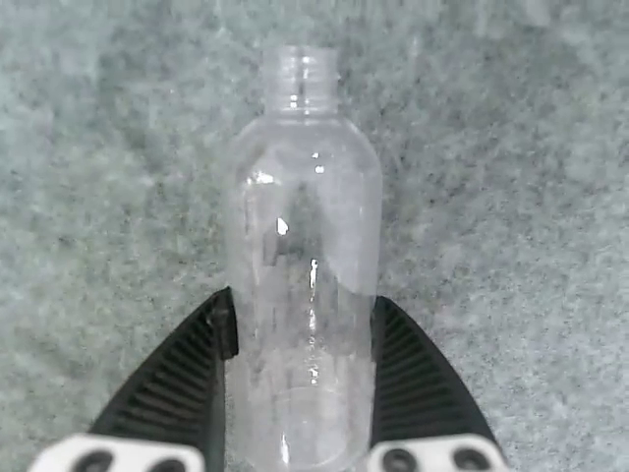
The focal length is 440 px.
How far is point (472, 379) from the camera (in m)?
0.15
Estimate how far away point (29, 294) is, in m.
0.14
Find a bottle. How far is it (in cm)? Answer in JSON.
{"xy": [305, 179], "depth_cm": 11.6}
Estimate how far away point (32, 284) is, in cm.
13.4
